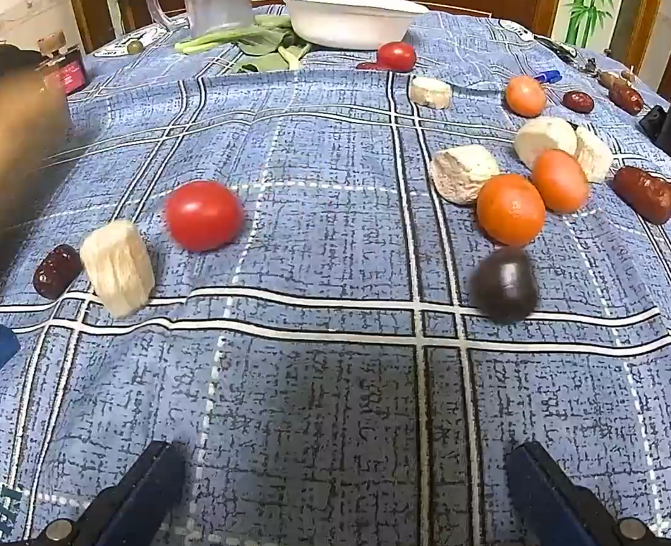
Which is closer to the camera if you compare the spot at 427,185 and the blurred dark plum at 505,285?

The blurred dark plum at 505,285 is closest.

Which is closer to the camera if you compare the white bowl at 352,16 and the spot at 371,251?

The spot at 371,251 is closest.

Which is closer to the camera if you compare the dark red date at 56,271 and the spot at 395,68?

The dark red date at 56,271 is closest.

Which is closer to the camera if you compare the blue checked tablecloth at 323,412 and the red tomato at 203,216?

The blue checked tablecloth is closest.

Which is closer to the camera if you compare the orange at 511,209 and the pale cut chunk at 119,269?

The pale cut chunk is closest.

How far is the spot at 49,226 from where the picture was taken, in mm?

The spot at 49,226 sits about 186 mm away.

